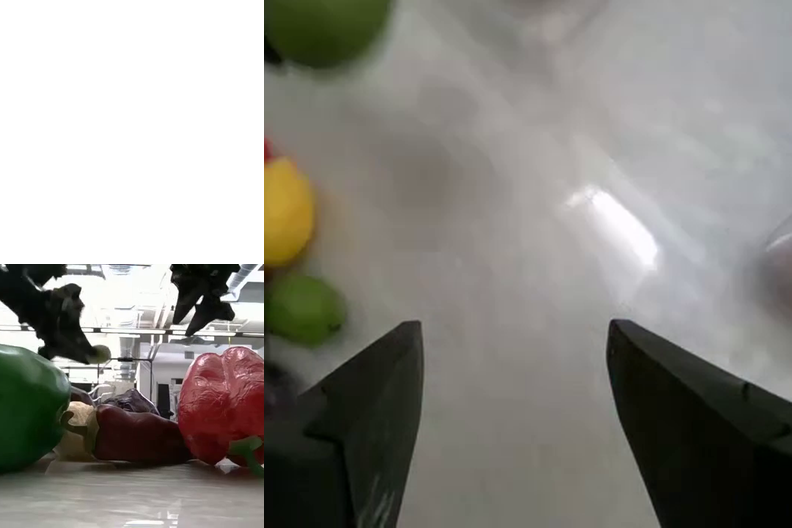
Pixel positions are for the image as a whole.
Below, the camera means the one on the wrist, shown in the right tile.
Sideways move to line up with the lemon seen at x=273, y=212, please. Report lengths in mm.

Left: 134 millimetres.

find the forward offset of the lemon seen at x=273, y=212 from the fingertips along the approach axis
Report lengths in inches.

7.8 inches.

